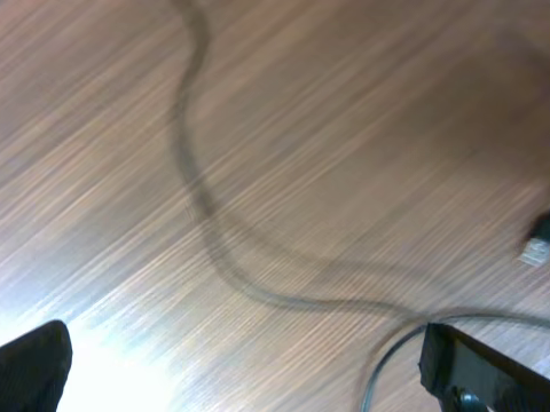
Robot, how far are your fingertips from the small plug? about 0.247 metres
